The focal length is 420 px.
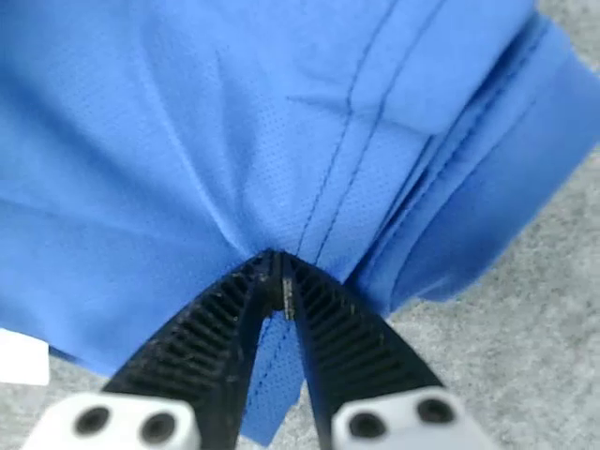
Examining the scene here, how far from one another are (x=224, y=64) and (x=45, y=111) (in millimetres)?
50

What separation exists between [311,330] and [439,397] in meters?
0.032

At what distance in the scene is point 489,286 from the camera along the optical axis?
127 millimetres

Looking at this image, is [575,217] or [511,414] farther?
[511,414]

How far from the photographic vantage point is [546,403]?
0.481 ft

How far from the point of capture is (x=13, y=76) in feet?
0.358

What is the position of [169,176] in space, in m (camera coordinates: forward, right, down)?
(0.118, -0.035, -0.012)

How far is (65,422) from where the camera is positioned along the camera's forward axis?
0.072m

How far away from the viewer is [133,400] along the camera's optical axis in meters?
0.077

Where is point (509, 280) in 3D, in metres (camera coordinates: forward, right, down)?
(0.125, 0.063, 0.018)

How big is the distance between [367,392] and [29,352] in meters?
0.122

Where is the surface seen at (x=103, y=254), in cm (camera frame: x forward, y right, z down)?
(12.9, -5.8, 1.1)

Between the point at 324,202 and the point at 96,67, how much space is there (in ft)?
0.221

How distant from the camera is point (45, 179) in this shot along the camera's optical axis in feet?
0.392

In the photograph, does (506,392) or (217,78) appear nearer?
(217,78)

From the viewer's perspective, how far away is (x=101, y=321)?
138 mm

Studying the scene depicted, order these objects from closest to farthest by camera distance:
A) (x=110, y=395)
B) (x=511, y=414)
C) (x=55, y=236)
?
(x=110, y=395) < (x=55, y=236) < (x=511, y=414)

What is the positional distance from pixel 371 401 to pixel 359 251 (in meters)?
0.044

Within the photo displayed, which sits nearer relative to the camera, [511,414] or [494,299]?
[494,299]

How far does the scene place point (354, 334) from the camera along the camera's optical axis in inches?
3.81

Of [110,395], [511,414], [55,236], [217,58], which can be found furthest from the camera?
[511,414]

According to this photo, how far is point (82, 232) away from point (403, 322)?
101mm

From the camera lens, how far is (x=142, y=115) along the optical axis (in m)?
0.112
